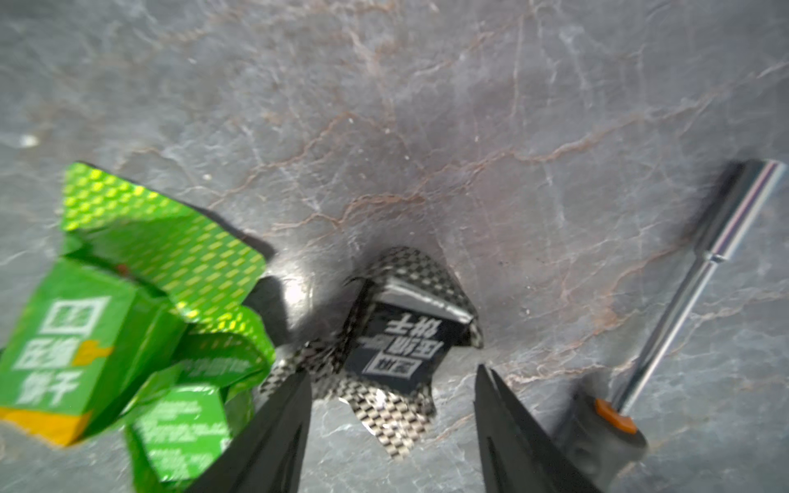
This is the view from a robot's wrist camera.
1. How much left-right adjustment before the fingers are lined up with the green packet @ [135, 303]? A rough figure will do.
Left 7 centimeters.
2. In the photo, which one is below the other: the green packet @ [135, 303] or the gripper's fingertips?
The gripper's fingertips.
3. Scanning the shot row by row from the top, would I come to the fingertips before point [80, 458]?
Yes.
